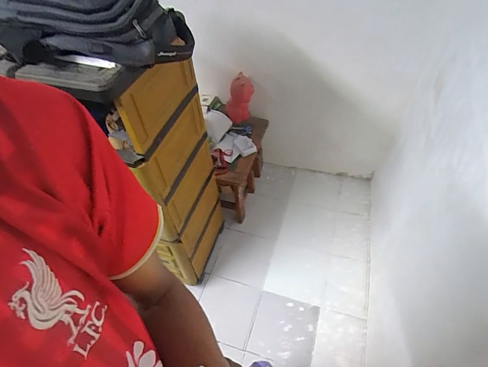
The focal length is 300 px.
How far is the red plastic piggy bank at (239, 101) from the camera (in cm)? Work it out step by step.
Opposite edges: (245, 75), (235, 123)
True span: about 28.4 cm
Span in the image = sqrt((245 - 235)^2 + (123 - 75)^2) = 49 px
Distance from the camera = focal length * true span / span in the image = 300 * 28.4 / 49 = 173.9 cm
